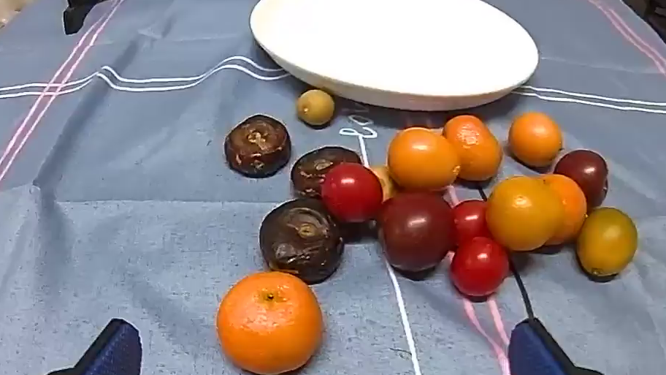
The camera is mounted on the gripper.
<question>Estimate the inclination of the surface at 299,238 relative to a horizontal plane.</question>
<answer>8 deg</answer>
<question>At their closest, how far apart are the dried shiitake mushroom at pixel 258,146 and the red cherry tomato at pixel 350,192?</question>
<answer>5.3 cm</answer>
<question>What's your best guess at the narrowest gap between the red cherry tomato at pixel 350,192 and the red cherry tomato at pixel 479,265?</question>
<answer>4.4 cm</answer>
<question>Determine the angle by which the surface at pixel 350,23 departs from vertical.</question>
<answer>85 deg</answer>
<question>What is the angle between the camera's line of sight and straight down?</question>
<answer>45 deg</answer>
